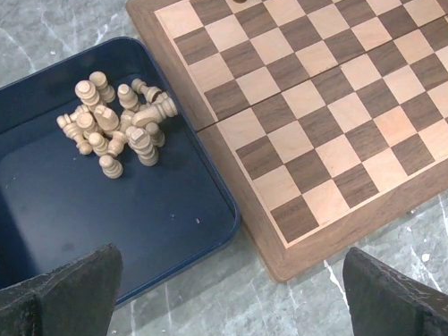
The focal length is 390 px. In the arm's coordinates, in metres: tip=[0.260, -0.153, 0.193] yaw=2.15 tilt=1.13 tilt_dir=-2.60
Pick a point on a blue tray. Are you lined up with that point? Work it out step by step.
Blue tray: pixel (47, 212)
Going straight down, the gripper lands at: (220, 277)
Gap right in the picture ≈ -0.148 m
Gap up in the picture ≈ 0.051 m
Picture right, in the arm's axes = (cos(yaw), sin(yaw)) = (cos(2.15), sin(2.15)) = (-0.547, 0.837)
Picture up, in the arm's axes = (-sin(yaw), cos(yaw)) = (-0.837, -0.547)
Move = gap right · picture right + gap up · picture up = -0.148 · (-0.547, 0.837) + 0.051 · (-0.837, -0.547) = (0.038, -0.152) m
Target = tip + move = (0.260, -0.153) + (0.038, -0.152) = (0.298, -0.305) m
Distance to move = √(0.038² + (-0.152)²) = 0.157 m
Lined up (within 0.02 m)? 0.157 ≥ 0.02, so no
